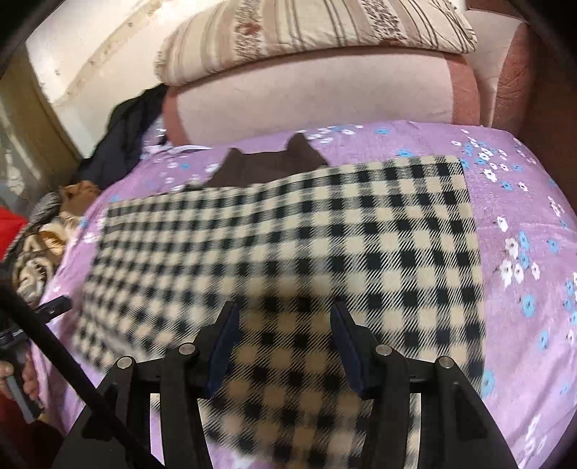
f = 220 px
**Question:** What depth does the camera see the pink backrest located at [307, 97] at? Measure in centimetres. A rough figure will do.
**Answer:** About 38 cm.

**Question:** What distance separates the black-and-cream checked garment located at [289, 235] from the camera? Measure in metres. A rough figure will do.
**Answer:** The depth is 0.19 m.

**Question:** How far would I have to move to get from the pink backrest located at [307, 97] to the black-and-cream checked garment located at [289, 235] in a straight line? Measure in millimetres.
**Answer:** Best guess: 355 mm.

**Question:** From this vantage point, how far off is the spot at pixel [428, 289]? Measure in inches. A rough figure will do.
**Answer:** About 5 in.

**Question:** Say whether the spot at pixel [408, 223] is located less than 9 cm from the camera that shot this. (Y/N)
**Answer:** N.

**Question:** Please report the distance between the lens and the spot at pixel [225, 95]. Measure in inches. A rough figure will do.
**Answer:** Close to 16 in.

